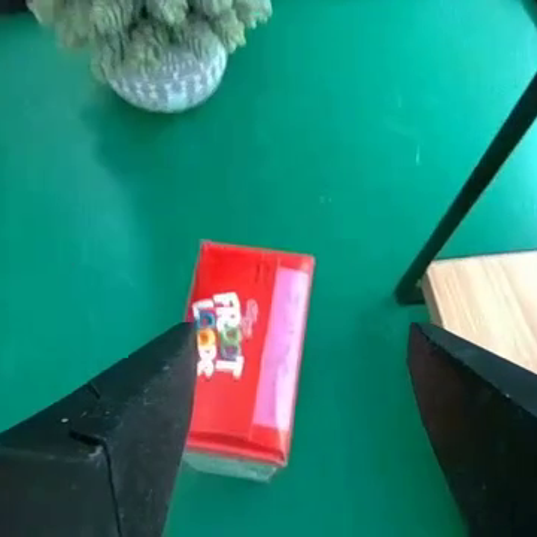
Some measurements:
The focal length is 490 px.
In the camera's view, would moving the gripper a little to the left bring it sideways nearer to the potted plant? yes
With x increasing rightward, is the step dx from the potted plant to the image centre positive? yes
